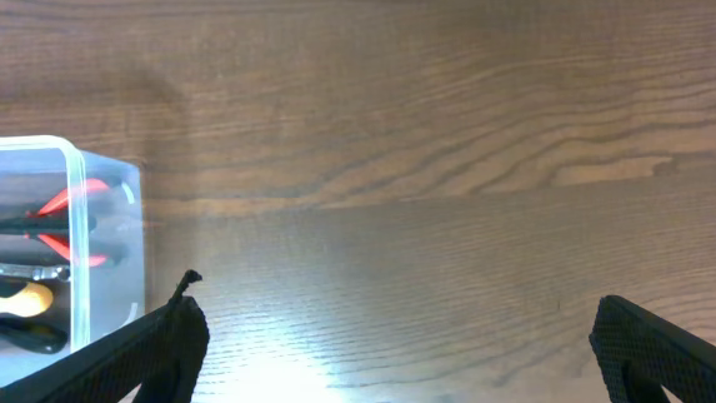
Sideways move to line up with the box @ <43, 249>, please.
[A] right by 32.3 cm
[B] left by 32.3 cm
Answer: B
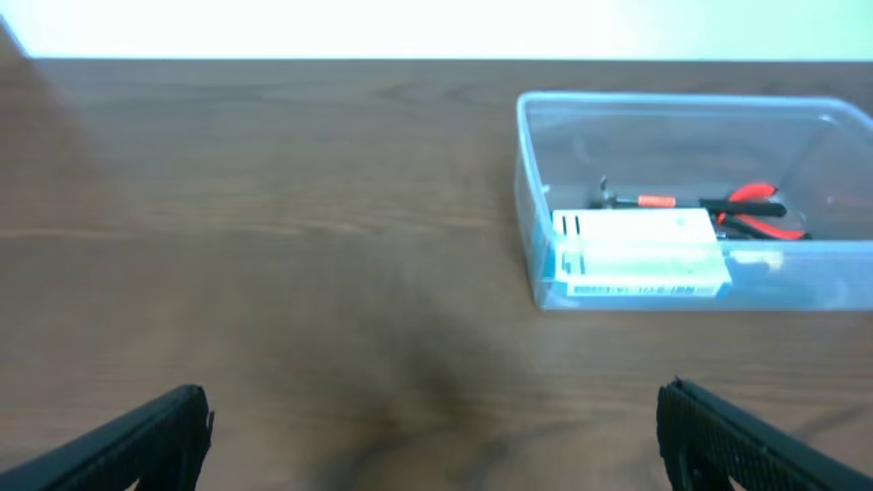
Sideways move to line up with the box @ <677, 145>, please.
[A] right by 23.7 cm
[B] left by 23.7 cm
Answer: A
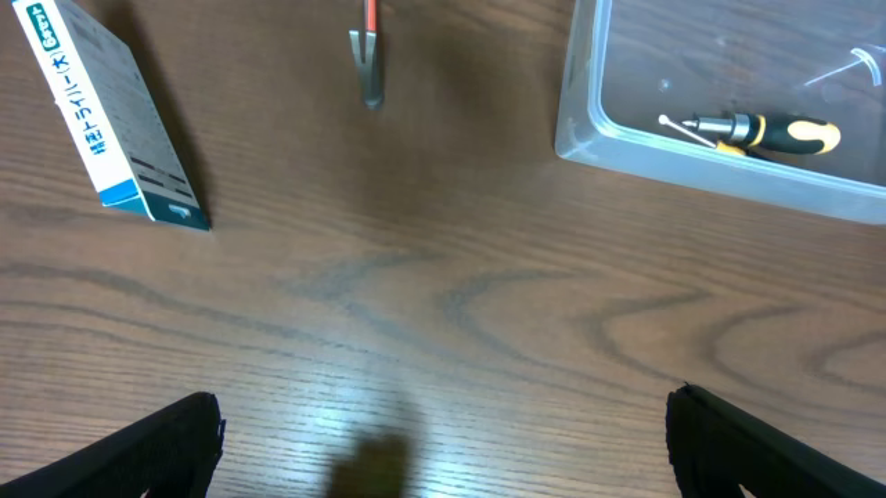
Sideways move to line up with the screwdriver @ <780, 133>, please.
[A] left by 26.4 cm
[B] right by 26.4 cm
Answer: B
